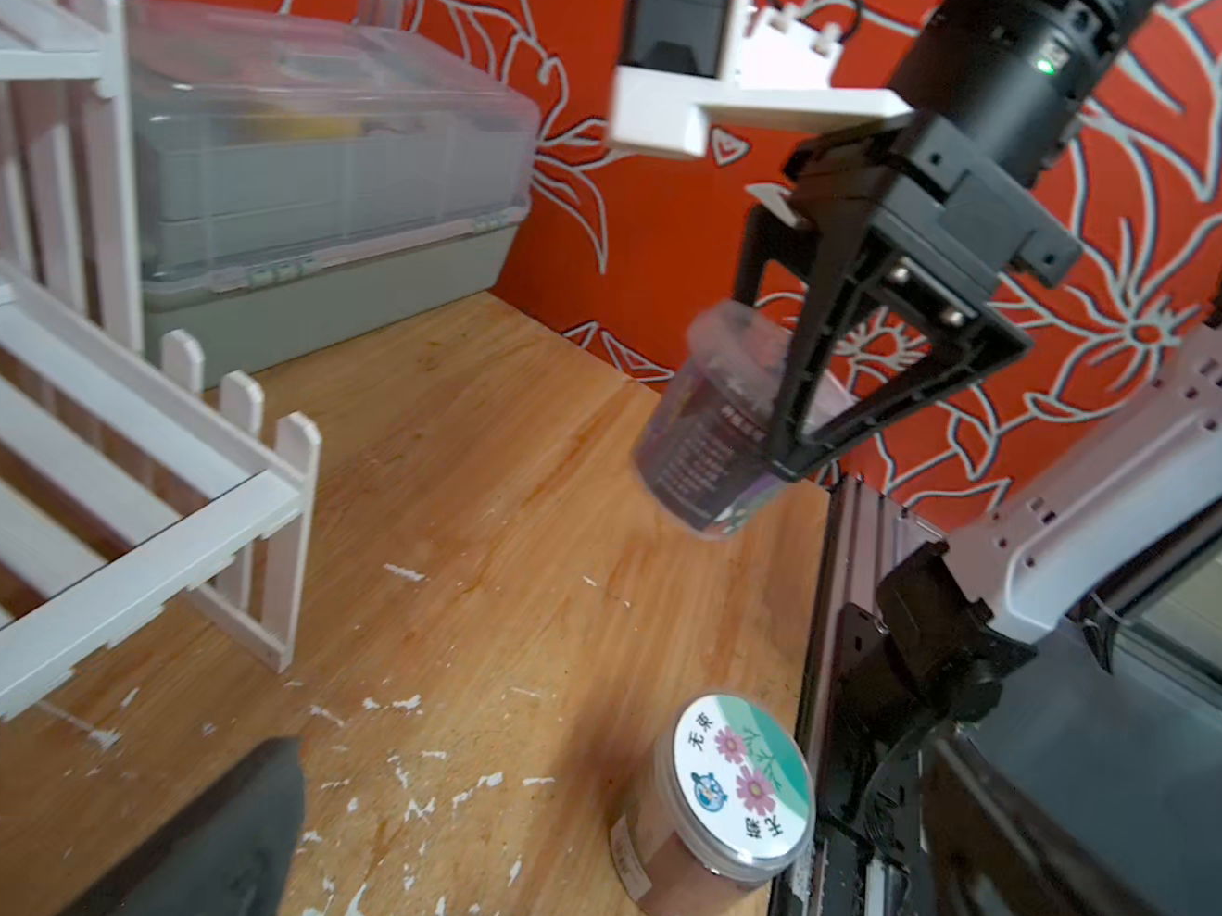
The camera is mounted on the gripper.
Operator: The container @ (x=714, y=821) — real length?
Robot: The span of the container @ (x=714, y=821) along its longest direction is 11.6 cm.
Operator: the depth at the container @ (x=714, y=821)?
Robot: Along the camera's viewing axis, the container @ (x=714, y=821) is 29.4 cm out.
